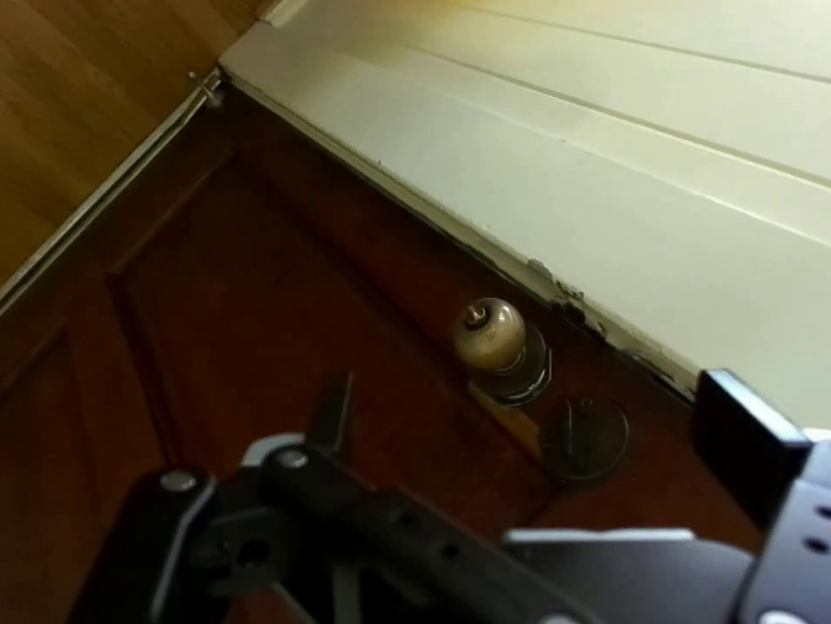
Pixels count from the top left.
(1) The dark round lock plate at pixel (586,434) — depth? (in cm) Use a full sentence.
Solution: In camera coordinates, the dark round lock plate at pixel (586,434) has a depth of 43 cm.
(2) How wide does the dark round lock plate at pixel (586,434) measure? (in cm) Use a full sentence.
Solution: The dark round lock plate at pixel (586,434) measures 6 cm across.
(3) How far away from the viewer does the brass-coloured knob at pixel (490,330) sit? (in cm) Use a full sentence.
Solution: The brass-coloured knob at pixel (490,330) lies at roughly 44 cm from the camera.
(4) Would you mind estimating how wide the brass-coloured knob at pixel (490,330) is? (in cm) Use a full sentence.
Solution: To grasp the brass-coloured knob at pixel (490,330), the gripper must open about 5 cm.
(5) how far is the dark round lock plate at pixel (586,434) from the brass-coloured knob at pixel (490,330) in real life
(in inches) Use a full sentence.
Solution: The actual distance between the brass-coloured knob at pixel (490,330) and the dark round lock plate at pixel (586,434) is close to 4 in.
